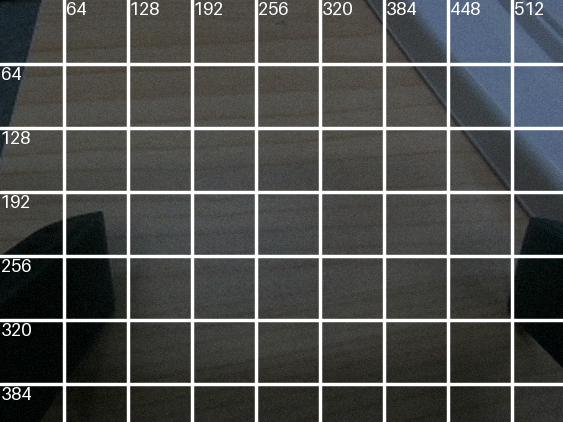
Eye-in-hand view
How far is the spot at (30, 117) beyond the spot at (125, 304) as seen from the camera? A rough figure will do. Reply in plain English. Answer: The depth of the spot at (30, 117) exceeds that of the spot at (125, 304) by 0.02 m.
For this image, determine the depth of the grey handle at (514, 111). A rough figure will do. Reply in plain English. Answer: The picture puts the grey handle at (514, 111) at a depth of 0.12 m.
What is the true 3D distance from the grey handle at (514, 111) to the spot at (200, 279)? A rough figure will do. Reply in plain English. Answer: From the grey handle at (514, 111) to the spot at (200, 279) it is 0.10 m.
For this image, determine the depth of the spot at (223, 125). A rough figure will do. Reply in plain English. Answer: From the viewpoint of this photo, the spot at (223, 125) is 0.12 m away.
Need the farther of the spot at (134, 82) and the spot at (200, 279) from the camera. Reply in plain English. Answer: Comparing the spot at (134, 82) with the spot at (200, 279), the object at greater depth is the spot at (134, 82).
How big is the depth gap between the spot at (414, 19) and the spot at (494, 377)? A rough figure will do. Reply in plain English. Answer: Relative to the spot at (494, 377), the spot at (414, 19) is further back by 0.04 m.
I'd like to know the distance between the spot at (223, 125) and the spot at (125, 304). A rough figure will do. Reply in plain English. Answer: Measured in 3D, the distance from the spot at (223, 125) to the spot at (125, 304) is 0.06 m.
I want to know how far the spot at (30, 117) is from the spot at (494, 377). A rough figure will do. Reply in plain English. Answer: The distance separating the spot at (30, 117) and the spot at (494, 377) is roughly 0.14 m.
